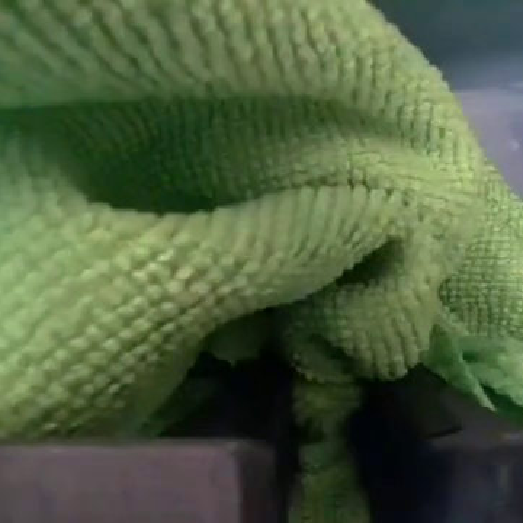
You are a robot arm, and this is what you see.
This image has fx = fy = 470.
**Question:** Find how much the green towel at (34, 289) is above or below the end effector axis, per the wrist camera.
**Answer:** For the arm to point straight at the green towel, its up/down shift in the gripper's own frame is 1.3 inches up.

**Question:** Lateral shift needed to align the end effector with the green towel?
**Answer:** To be in line with the green towel, the fingertips should slide 1.6 inches left.

